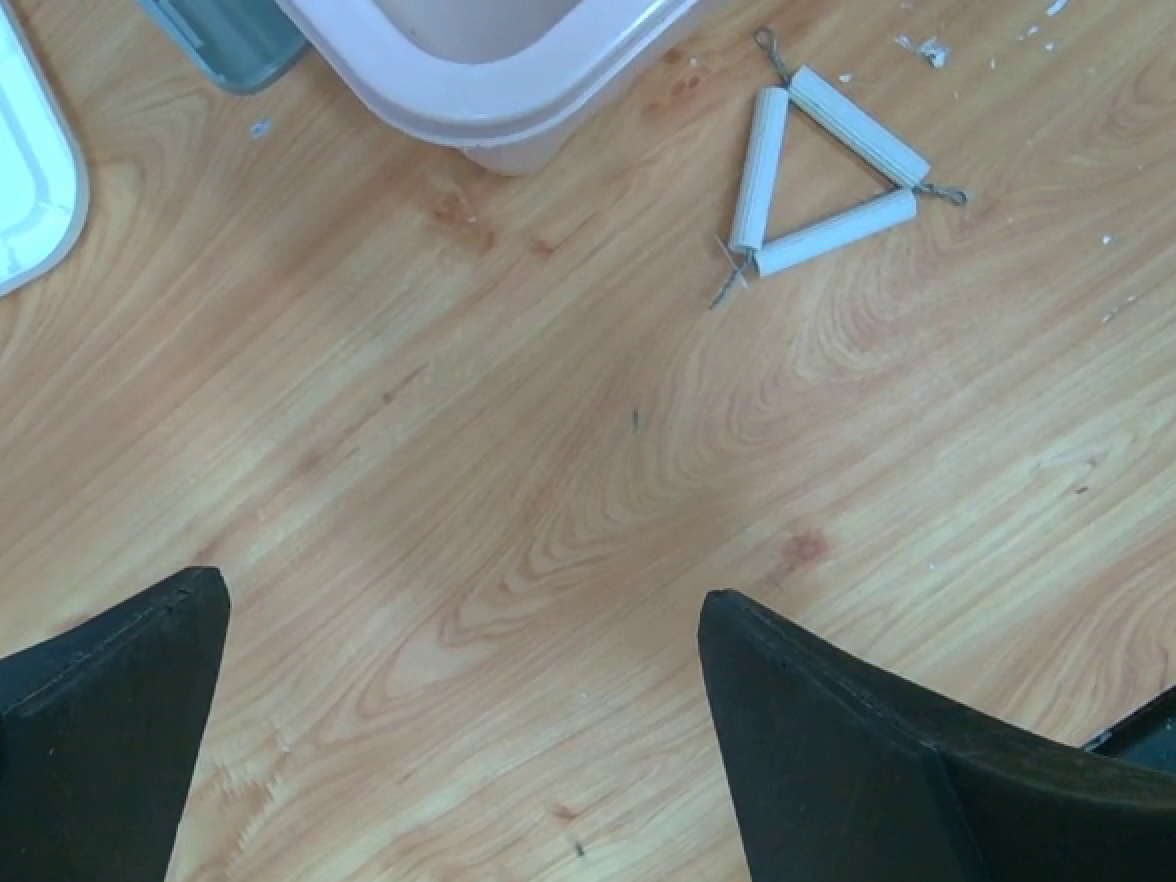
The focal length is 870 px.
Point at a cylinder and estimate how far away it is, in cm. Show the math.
Location: (851, 125)
Edges: (793, 78), (921, 180)
Span in the image = √((921 − 793)² + (180 − 78)²) = 164 px
True span ≈ 5.4 cm
Depth = focal length × true span / span in the image = 870 × 5.4 / 164 = 28.6 cm
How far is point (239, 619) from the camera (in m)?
0.330
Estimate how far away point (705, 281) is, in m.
0.302
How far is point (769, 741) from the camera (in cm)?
11.4
